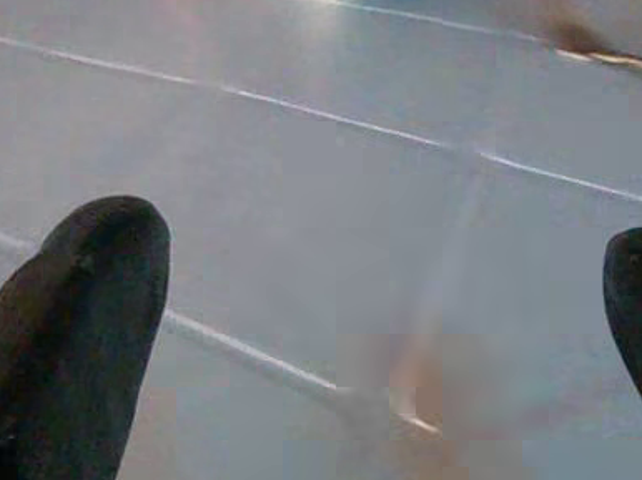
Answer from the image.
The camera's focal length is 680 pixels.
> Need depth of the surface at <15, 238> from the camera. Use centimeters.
18.1
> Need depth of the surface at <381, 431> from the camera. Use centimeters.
13.4
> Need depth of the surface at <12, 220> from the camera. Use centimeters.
18.7
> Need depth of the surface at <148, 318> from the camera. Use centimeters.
9.3
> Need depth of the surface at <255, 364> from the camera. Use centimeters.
14.7
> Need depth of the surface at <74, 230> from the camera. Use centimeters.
8.5
